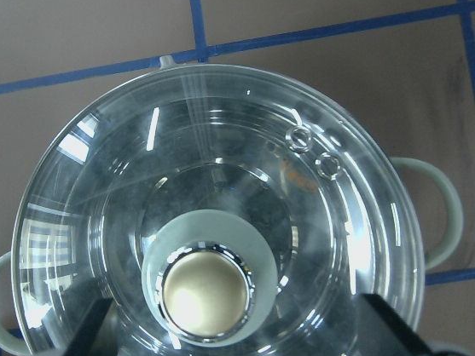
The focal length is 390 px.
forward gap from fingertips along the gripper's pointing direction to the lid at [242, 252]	22 mm
